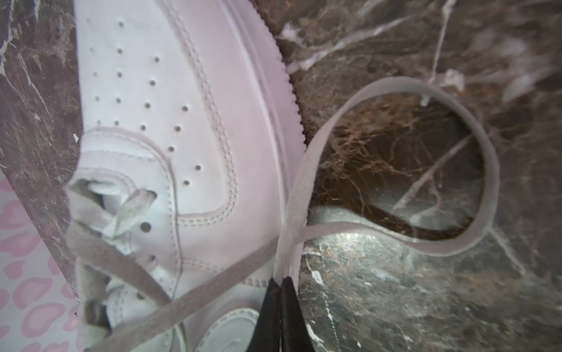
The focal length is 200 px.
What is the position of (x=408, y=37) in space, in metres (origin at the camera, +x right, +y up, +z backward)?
(0.050, 0.051, -0.077)

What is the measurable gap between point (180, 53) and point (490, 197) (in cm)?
13.5

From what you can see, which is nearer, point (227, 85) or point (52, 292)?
point (227, 85)

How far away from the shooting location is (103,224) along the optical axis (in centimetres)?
7.5

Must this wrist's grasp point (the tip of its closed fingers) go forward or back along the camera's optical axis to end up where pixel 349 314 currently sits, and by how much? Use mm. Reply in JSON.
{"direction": "forward", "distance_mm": 42}

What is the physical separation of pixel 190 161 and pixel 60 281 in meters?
0.748

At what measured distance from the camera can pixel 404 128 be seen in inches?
3.44

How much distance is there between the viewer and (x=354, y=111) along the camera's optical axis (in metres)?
0.094

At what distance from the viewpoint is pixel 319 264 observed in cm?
13.3

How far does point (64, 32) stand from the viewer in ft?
0.547

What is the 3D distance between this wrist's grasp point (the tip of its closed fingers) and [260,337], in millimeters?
34

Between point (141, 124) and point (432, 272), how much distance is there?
15.2cm

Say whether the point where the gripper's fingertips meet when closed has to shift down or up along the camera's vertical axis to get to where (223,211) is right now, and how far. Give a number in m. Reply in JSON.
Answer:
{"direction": "up", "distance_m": 0.037}

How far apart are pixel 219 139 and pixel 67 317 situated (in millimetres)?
807

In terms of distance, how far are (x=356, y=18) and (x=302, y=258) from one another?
12.8cm

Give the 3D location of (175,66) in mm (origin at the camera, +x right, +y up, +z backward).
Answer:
(-38, 37, -72)

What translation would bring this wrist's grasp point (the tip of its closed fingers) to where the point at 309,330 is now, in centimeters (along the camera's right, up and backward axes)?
(2.4, -6.6, -6.5)

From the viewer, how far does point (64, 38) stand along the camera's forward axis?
169mm

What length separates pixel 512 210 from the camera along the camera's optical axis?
81mm

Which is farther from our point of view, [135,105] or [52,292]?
[52,292]

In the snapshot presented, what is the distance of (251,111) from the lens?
7.8 cm

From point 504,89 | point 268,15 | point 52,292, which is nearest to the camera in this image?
point 504,89

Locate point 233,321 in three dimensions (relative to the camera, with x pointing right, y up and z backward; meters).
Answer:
(-0.023, -0.065, -0.094)

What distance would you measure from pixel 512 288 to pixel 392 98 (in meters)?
0.099

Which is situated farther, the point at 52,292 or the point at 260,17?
the point at 52,292

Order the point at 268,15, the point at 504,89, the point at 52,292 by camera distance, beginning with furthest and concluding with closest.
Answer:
the point at 52,292 > the point at 268,15 > the point at 504,89

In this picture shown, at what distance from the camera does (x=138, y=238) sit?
0.080m
